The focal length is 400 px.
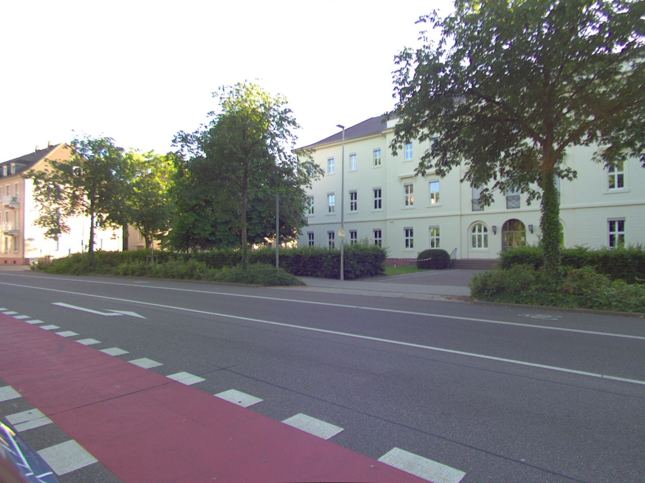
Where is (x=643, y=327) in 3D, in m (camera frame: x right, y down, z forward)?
(6.40, 1.67, 7.88)

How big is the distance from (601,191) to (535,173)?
1703cm

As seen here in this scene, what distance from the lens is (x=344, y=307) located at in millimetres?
10861

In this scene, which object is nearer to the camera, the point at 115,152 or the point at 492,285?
the point at 492,285

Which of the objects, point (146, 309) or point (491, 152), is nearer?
point (146, 309)

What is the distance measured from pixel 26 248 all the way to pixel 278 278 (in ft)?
157

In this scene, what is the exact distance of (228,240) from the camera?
33.0m

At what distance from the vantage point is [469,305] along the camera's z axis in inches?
451

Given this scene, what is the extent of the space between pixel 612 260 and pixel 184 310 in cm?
1512

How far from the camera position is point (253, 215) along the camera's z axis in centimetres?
3363

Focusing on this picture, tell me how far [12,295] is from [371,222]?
30.9 m

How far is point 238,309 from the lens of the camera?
418 inches

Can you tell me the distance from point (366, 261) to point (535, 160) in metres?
11.7

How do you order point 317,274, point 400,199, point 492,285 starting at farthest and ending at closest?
point 400,199, point 317,274, point 492,285

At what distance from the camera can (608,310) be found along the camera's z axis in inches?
391

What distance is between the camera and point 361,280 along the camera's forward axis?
23.0 m

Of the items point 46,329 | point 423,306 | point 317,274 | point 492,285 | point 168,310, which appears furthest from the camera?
point 317,274

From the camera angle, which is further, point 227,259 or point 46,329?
point 227,259

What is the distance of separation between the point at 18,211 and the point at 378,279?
5200cm

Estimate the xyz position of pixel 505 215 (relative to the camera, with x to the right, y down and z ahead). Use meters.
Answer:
(14.58, -2.06, 31.72)

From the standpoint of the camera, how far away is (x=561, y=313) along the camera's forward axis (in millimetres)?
9973

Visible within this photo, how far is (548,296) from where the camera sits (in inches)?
440

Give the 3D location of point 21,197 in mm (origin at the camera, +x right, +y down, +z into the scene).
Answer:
(-38340, -5462, 52154)
